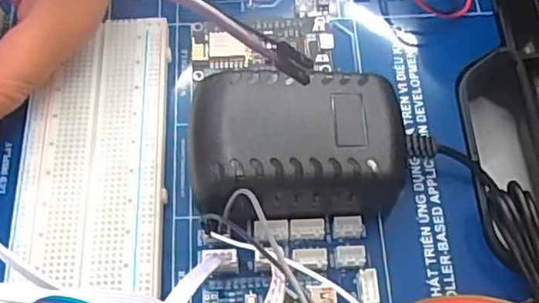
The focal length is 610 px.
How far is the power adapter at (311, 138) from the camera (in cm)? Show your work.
Edge pixels: (188, 150), (407, 150)
True span ≈ 8.2 cm
Span in the image = 407 - 188 = 219 px
Depth = focal length × true span / span in the image = 610 × 8.2 / 219 = 22.8 cm
